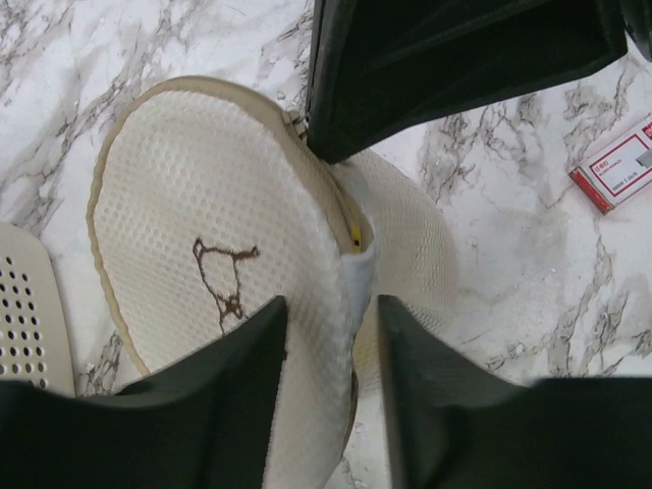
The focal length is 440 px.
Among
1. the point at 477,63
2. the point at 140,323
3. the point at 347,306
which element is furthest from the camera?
the point at 140,323

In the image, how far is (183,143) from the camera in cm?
15.7

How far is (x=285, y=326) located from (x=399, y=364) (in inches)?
1.34

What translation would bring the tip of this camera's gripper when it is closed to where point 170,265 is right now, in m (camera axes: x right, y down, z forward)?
(-0.061, -0.012, 0.023)

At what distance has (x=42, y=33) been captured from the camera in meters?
0.404

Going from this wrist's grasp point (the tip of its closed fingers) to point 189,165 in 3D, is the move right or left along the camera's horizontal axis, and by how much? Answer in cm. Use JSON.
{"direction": "left", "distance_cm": 4.9}

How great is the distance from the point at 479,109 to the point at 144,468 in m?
0.340

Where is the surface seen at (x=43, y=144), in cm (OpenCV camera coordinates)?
(-23.3, -8.3, 37.7)

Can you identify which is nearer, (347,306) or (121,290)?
(347,306)

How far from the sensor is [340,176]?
0.435 ft

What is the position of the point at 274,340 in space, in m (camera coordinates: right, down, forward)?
(-0.012, 0.022, 0.101)

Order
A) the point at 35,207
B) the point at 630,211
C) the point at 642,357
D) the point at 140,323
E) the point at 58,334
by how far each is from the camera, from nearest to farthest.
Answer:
the point at 140,323
the point at 642,357
the point at 630,211
the point at 58,334
the point at 35,207

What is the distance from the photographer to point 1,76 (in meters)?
0.399

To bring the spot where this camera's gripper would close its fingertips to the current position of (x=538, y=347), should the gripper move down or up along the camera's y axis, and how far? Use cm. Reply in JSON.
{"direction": "down", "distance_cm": 4.8}

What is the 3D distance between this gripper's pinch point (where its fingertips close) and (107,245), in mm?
108

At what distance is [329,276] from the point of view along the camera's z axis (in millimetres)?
125

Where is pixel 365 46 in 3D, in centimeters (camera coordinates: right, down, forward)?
(0.9, -4.3, 9.6)

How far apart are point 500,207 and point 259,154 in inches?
8.90

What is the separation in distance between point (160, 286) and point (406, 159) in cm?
21.0

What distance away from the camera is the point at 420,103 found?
0.114 m

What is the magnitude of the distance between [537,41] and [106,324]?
0.333 metres

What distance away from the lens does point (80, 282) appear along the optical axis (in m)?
0.344

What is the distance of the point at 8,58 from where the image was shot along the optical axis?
1.322 ft

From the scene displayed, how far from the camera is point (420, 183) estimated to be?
1.053 ft

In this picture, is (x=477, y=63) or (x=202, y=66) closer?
(x=477, y=63)

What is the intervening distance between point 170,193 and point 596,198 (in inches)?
10.70

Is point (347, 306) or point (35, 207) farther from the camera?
point (35, 207)
